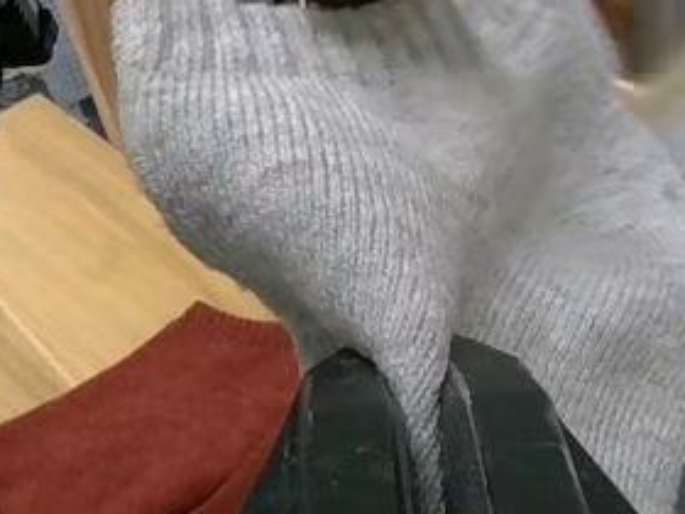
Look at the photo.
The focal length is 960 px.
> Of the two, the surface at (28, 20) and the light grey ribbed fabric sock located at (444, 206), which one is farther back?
The surface at (28, 20).
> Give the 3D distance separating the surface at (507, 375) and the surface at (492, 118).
2.1 inches.
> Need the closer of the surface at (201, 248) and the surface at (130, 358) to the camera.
The surface at (201, 248).
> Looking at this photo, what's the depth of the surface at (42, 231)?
18.2 inches.
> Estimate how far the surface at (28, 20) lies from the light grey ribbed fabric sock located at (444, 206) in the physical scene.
3.1 inches.
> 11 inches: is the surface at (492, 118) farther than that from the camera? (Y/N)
N.
